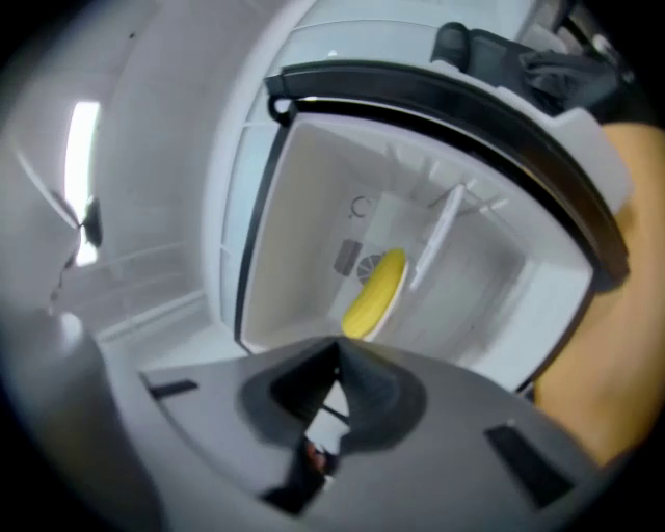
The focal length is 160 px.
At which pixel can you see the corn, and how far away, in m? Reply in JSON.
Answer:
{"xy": [375, 293], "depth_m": 0.202}

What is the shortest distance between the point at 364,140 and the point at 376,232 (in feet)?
0.684

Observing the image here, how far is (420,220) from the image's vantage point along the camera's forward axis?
29.0 centimetres

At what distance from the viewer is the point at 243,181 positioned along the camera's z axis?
1.016 metres

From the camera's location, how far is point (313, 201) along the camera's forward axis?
23.8cm

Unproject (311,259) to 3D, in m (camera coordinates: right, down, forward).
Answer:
(-0.050, -0.006, 0.326)

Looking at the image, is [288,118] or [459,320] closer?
[288,118]

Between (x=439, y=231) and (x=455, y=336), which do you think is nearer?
(x=439, y=231)

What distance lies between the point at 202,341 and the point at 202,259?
1.017 meters

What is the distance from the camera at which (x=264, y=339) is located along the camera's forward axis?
27.2cm

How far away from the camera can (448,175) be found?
12.7cm

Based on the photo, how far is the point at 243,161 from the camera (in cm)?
97.5

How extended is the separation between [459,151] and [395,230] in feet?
0.734

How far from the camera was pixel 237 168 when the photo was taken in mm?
1014

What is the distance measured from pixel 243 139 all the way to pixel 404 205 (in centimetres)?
135.2

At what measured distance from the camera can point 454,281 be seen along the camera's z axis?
0.281 metres

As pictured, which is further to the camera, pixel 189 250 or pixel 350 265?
pixel 189 250

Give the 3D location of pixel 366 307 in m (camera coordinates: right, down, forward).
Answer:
(0.043, 0.061, 0.206)
